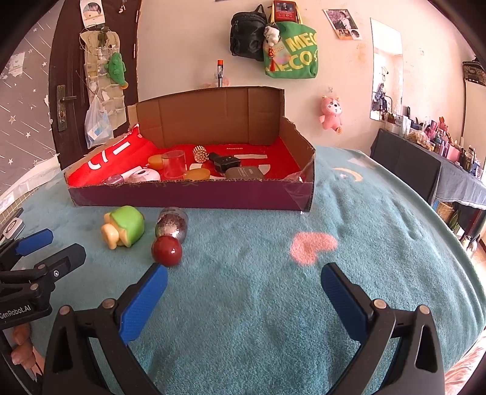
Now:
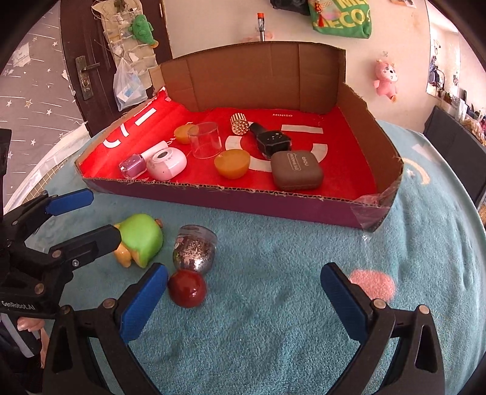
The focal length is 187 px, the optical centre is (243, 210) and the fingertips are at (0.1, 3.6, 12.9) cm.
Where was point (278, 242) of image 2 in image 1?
[235, 222]
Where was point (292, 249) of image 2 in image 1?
[246, 225]
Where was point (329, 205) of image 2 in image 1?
[267, 186]
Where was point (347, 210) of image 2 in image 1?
[282, 189]
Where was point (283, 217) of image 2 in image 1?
[237, 208]
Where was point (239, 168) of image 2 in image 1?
[202, 178]
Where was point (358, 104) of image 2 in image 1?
[291, 129]
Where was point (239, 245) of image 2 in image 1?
[205, 226]
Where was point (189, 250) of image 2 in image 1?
[168, 222]
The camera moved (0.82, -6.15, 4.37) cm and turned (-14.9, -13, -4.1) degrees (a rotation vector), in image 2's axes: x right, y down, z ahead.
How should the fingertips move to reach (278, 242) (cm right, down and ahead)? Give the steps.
Match in image 1: (235, 222)
Lens distortion: small
Without the rotation = (235, 222) rotated by (14.9, 13, 4.1) degrees = (279, 173)
Disparity in y = 173 - 242 = -69 px
Pixels from centre = 173 - 210 = -37 px
Depth = (focal length × move down - pixels from centre × move ahead) / disparity = (187 × (-6.15) - (-37) × 4.37) / (-69) = (-1150.05 - (-161.69)) / (-69) = -988.36 / (-69) = 14.3 cm
Right of the camera = (x - centre x) × depth / focal length = (278 - 243) × 14.3 / 187 = 2.7 cm
Down from the camera = (y - centre y) × depth / focal length = (242 - 210) × 14.3 / 187 = 2.4 cm
From the fingertips = (right, down, depth) - fingertips = (2.7, 2.4, 14.3) - (0.1, 3.6, 12.9) = (2.6, -1.2, 1.4) cm
Is that point where the fingertips would close? no
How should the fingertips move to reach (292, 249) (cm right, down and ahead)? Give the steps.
Match in image 1: (246, 225)
Lens distortion: small
Without the rotation = (246, 225) rotated by (14.9, 13, 4.1) degrees = (291, 177)
Disparity in y = 177 - 249 = -72 px
Pixels from centre = 177 - 210 = -33 px
Depth = (focal length × move down - pixels from centre × move ahead) / disparity = (187 × (-6.15) - (-33) × 4.37) / (-72) = (-1150.05 - (-144.21)) / (-72) = -1005.84 / (-72) = 14.0 cm
Right of the camera ≈ 3.8 cm
Down from the camera ≈ 3.0 cm
From the fingertips = (right, down, depth) - fingertips = (3.8, 3.0, 14.0) - (0.1, 3.6, 12.9) = (3.7, -0.6, 1.1) cm
Is that point where the fingertips would close? maybe
